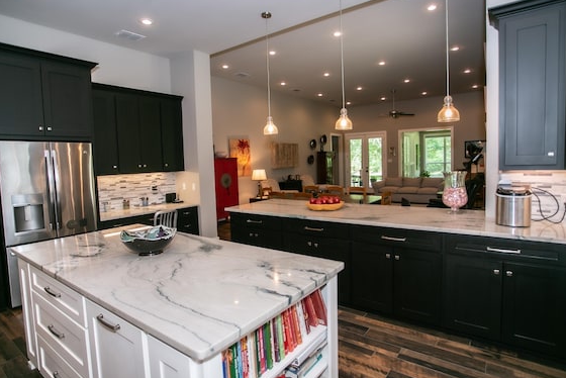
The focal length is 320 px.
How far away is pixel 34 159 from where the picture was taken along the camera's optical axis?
3.41 meters

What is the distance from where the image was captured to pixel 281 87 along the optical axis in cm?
834

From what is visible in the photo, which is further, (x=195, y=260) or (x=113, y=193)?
(x=113, y=193)

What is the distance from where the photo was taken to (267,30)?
14.0ft

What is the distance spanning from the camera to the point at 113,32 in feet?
13.9

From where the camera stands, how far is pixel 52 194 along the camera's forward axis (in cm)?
352

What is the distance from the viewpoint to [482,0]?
380 centimetres

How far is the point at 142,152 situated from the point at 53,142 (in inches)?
48.9

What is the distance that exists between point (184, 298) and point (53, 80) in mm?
3532

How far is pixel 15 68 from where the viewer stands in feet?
10.9

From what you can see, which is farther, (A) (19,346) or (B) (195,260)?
(A) (19,346)

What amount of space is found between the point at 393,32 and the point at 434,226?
140 inches

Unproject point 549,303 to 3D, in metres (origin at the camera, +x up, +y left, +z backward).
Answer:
(-0.78, -1.81, -2.14)

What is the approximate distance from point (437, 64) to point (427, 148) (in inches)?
203

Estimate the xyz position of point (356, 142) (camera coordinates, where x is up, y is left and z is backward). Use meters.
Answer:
(1.76, -2.74, -11.85)

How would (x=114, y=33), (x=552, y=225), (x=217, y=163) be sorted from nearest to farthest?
1. (x=552, y=225)
2. (x=114, y=33)
3. (x=217, y=163)

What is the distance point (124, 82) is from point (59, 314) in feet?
12.8

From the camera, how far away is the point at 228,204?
7123 millimetres

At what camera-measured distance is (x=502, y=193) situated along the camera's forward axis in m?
2.46

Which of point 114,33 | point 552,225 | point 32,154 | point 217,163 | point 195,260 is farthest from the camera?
point 217,163

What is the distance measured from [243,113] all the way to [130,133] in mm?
3670

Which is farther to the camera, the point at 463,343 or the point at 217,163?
the point at 217,163

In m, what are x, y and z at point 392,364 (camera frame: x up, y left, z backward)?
(-1.26, -0.79, -2.30)
